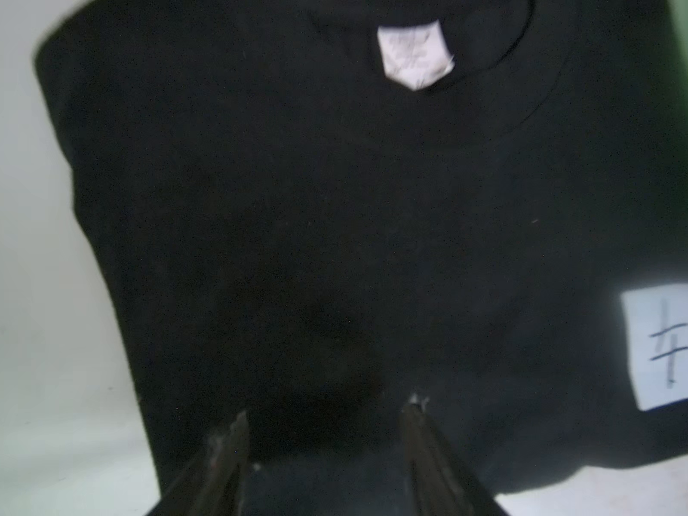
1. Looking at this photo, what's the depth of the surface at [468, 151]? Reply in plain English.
Its depth is about 5.2 inches.
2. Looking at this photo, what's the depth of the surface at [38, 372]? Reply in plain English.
Its depth is about 4.3 inches.
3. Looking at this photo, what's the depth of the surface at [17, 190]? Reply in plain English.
Its depth is about 4.4 inches.
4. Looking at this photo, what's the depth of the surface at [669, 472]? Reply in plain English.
Its depth is about 5.6 inches.
